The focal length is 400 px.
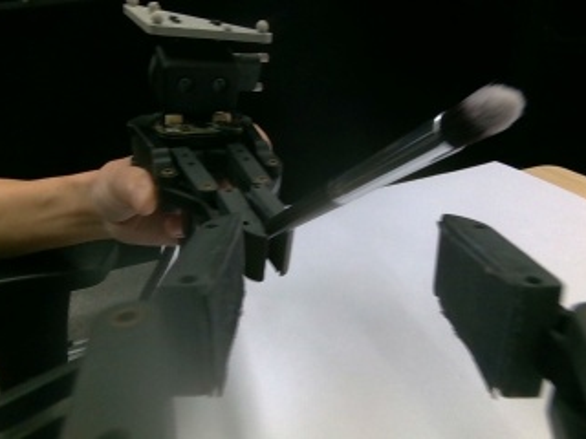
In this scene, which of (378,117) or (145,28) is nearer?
(145,28)

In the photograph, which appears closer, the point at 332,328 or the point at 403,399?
the point at 403,399

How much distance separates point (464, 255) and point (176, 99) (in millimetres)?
187

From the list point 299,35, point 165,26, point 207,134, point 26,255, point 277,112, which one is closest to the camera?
point 165,26

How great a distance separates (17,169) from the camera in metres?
1.107

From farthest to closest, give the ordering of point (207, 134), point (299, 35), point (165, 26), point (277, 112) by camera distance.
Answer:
point (277, 112)
point (299, 35)
point (207, 134)
point (165, 26)

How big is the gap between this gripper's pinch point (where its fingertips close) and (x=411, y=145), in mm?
41

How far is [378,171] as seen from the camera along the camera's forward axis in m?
0.089

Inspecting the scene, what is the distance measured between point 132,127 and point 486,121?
206 millimetres

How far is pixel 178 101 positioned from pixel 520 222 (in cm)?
38.7

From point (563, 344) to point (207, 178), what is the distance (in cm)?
15.8

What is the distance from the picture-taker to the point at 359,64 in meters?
1.051

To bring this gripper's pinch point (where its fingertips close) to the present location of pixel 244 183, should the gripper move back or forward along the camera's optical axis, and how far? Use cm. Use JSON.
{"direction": "forward", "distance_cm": 9.7}

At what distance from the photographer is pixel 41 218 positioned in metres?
0.333

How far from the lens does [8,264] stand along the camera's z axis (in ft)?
1.186

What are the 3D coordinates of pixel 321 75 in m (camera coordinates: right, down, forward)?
(0.077, -0.385, 1.058)

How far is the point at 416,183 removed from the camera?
1.830 ft

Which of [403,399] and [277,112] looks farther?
[277,112]

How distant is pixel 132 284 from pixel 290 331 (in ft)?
4.669

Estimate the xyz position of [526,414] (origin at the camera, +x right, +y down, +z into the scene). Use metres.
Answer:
(0.144, 0.120, 0.239)

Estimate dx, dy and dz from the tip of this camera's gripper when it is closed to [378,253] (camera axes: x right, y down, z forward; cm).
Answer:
(7.7, 2.9, 30.4)

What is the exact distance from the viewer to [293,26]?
1.002m

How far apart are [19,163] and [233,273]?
125.8cm

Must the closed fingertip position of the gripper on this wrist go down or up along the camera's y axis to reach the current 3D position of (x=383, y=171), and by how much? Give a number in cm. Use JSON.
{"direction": "up", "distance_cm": 1.7}

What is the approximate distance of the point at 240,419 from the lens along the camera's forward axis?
0.870ft

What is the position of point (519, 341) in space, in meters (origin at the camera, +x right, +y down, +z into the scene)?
(0.041, 0.022, 0.070)

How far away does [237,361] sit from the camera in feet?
1.019
